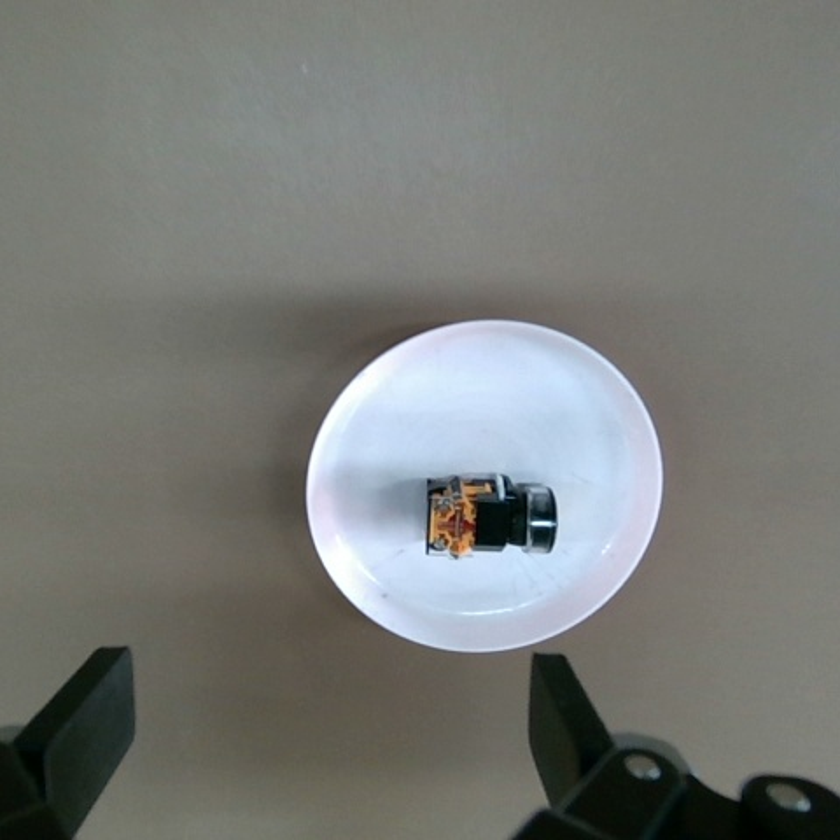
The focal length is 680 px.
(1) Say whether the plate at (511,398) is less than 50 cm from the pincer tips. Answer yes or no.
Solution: yes
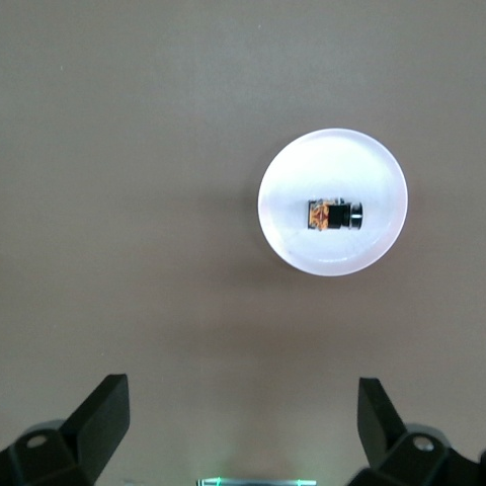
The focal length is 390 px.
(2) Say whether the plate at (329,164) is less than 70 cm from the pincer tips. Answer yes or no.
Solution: yes
